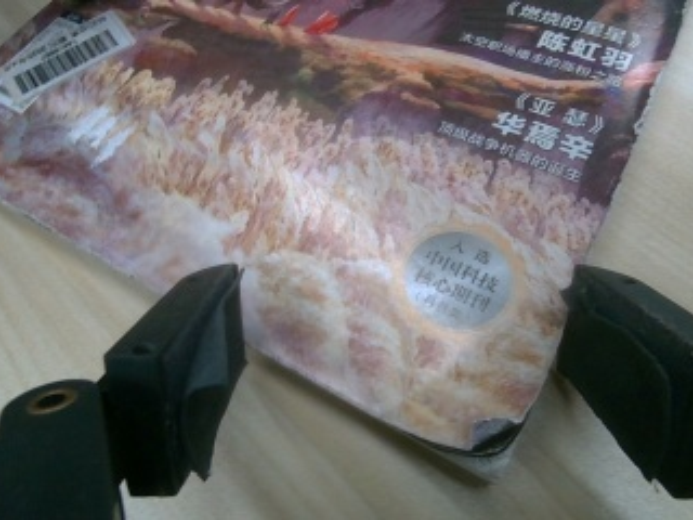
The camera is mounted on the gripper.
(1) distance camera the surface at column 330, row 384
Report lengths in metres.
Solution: 0.101 metres
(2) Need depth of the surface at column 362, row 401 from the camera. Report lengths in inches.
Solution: 3.9 inches
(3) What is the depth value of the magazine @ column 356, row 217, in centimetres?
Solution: 10.0 centimetres
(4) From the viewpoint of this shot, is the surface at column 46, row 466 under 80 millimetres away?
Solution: yes
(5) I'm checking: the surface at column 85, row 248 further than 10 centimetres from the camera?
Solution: yes
